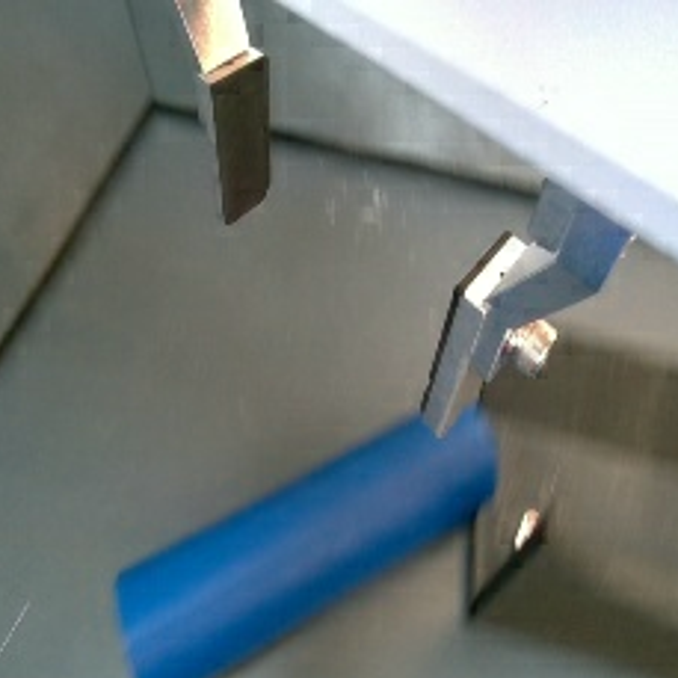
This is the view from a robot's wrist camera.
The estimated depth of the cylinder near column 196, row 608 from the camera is 0.158 m.
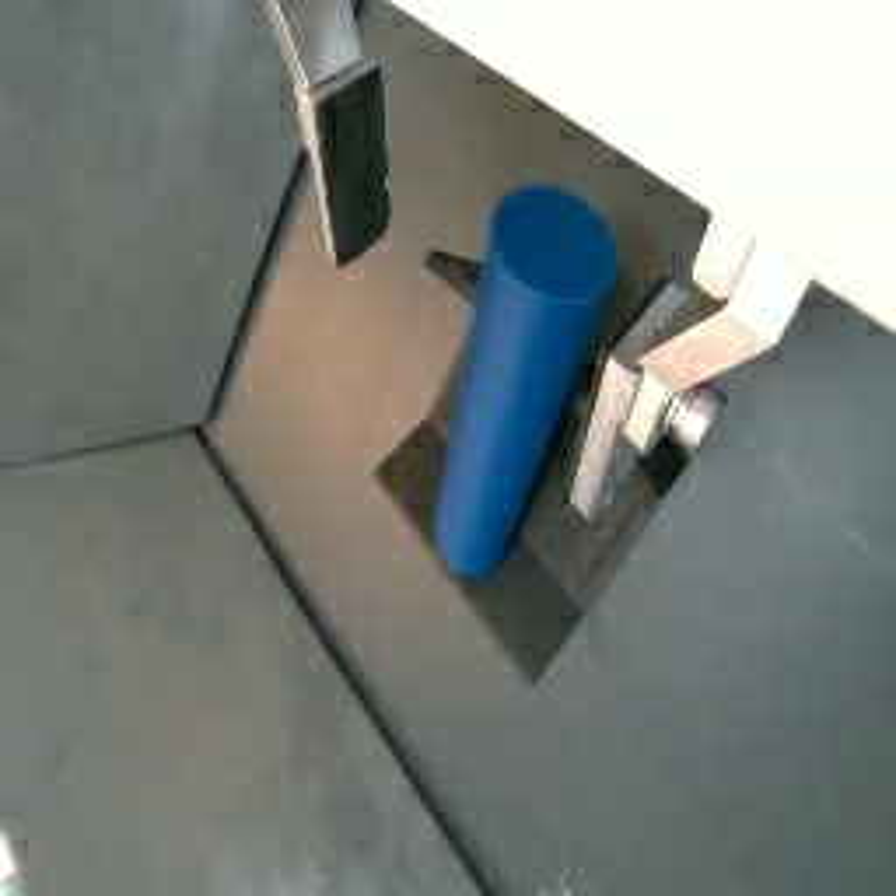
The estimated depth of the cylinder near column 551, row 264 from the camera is 0.163 m.
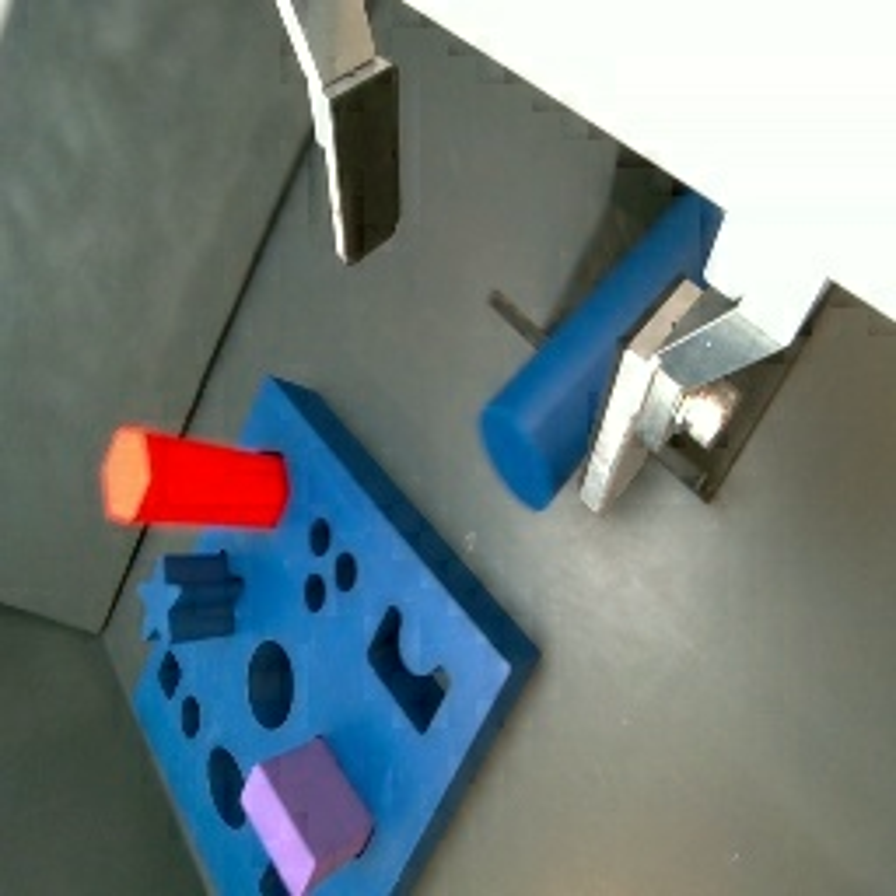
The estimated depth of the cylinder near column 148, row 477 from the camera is 0.280 m.
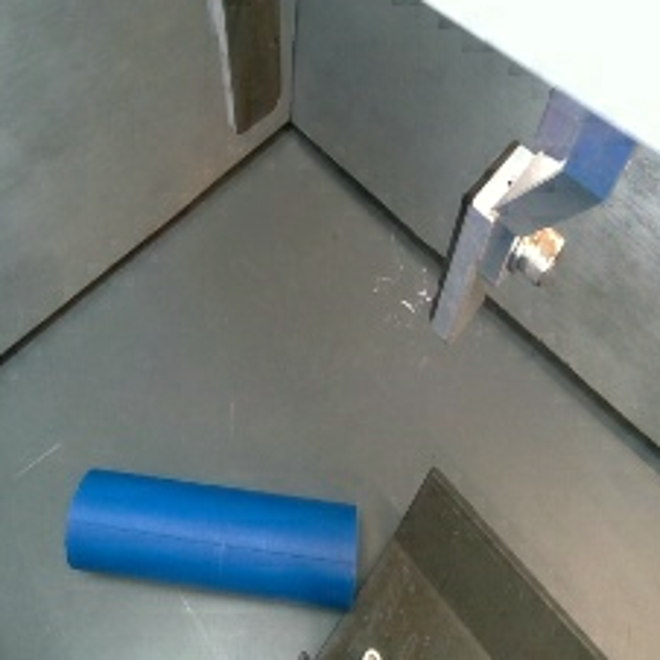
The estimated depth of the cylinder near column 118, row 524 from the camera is 0.234 m.
